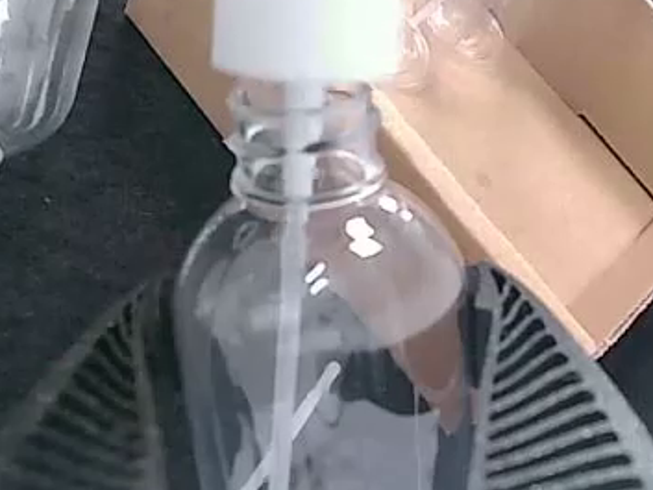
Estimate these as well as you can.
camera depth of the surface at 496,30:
29.9 cm
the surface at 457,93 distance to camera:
28.5 cm
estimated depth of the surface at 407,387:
11.7 cm
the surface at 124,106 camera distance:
22.9 cm
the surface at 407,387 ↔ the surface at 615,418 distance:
3.0 cm
